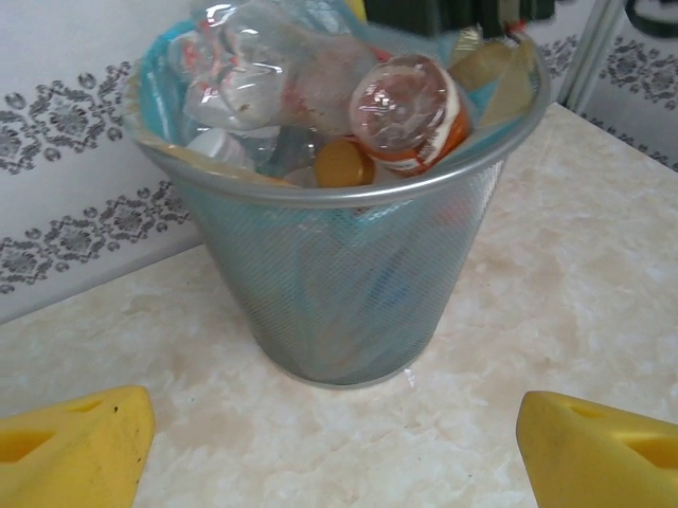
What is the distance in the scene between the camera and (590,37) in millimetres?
667

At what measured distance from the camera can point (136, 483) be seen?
8.8 centimetres

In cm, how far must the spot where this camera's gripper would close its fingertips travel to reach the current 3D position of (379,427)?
32.6

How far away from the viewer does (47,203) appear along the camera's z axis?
42.5 cm

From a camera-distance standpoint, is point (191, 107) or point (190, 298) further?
point (190, 298)

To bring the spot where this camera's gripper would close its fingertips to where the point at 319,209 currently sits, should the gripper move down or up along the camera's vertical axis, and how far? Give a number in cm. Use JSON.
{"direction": "up", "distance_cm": 5.7}

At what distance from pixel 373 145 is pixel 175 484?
0.338m

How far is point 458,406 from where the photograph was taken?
40.0cm

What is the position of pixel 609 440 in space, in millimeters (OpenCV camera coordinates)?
(46, 30, 68)

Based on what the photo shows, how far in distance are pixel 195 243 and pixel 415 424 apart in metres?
0.356

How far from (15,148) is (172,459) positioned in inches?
12.63

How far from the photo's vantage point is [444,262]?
28.8cm

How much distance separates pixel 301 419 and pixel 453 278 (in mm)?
199

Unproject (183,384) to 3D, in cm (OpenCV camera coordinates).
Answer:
(-15.2, 13.1, 42.7)

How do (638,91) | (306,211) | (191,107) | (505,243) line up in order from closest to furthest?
1. (306,211)
2. (191,107)
3. (505,243)
4. (638,91)

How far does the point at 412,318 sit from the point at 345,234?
0.142 meters

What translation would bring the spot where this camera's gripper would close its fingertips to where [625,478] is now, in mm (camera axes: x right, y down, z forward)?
(43, -1, -32)

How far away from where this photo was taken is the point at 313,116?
28.0cm

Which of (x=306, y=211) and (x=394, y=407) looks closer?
(x=306, y=211)

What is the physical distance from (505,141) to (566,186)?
461 millimetres

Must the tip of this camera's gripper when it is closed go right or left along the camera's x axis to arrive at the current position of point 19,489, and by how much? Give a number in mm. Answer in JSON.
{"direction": "left", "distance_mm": 43}

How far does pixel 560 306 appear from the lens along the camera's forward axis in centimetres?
46.5

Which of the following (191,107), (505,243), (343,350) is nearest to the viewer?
(191,107)

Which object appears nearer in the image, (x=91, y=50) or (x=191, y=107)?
(x=191, y=107)

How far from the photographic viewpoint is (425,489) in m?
0.356

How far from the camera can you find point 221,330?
1.530 feet

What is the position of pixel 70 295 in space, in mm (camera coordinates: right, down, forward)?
(-324, 48, 512)
